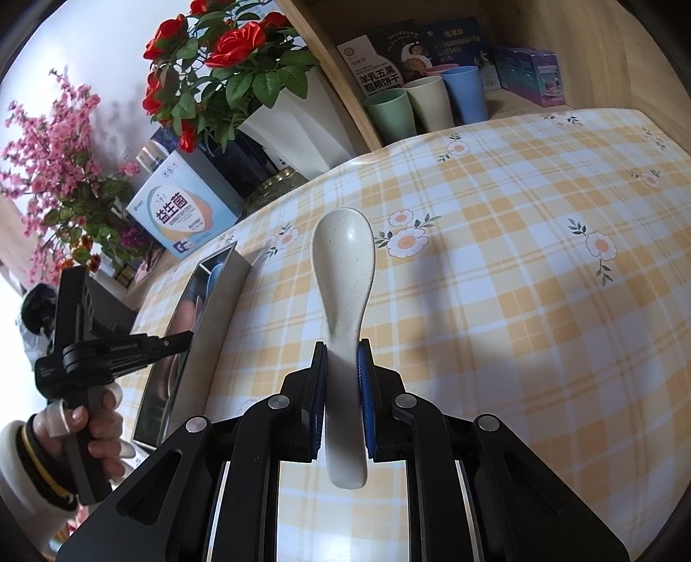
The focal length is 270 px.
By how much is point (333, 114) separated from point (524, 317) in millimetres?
372

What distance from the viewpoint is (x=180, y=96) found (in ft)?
0.825

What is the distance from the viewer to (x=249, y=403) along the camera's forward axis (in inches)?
8.29

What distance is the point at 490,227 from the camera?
0.201m

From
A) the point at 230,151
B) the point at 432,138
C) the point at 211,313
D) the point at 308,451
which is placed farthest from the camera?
the point at 230,151

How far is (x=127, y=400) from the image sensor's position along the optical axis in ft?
1.115

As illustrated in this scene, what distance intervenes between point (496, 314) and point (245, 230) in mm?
421

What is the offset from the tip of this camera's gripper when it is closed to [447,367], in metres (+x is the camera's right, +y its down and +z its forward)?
(0.067, 0.014, 0.025)

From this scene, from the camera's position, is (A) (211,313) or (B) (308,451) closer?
(B) (308,451)

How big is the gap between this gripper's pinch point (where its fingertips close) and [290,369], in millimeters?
101

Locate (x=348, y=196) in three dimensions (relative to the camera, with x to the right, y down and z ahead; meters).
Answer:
(0.010, -0.121, 0.343)

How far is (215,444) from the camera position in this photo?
6.4 centimetres

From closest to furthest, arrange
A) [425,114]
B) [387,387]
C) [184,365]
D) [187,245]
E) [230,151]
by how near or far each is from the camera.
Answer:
[387,387] < [184,365] < [425,114] < [230,151] < [187,245]

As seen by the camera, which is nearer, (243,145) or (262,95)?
(262,95)

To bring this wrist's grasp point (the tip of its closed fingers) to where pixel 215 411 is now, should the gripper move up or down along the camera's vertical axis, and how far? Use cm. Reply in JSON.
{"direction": "down", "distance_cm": 8.8}

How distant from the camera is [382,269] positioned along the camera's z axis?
234mm

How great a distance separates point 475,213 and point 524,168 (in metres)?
0.097

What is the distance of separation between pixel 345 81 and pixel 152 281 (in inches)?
34.25

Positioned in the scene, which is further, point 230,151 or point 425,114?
point 230,151

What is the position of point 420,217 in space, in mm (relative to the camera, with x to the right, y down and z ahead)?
(79, -69, 251)

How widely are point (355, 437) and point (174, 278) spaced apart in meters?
0.590

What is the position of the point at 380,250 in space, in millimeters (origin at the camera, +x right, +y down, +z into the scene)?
(38, -35, 250)

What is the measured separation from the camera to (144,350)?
0.670 feet

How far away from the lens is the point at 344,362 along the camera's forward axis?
0.375ft

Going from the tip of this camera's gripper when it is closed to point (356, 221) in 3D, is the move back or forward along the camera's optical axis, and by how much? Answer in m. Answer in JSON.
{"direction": "forward", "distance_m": 0.020}

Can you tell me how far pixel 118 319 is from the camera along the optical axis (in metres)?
0.662

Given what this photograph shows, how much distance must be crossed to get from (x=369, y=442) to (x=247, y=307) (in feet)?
0.862
